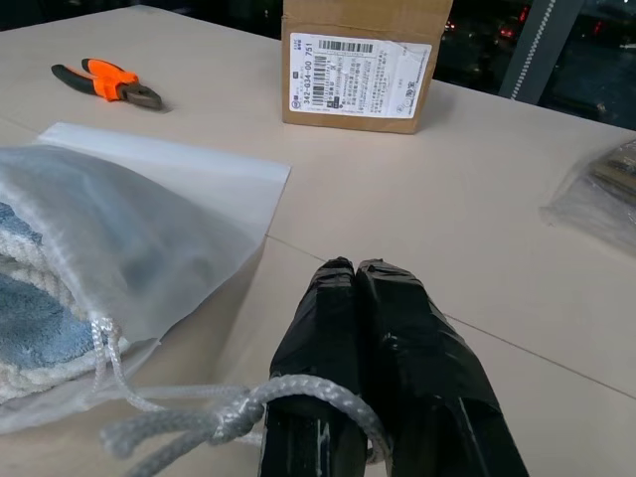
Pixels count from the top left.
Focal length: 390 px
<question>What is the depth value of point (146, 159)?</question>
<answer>~321 millimetres</answer>
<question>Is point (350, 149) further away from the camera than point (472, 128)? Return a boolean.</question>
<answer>false</answer>
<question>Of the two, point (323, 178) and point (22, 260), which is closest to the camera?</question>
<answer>point (22, 260)</answer>
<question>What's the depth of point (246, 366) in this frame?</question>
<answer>~192 millimetres</answer>
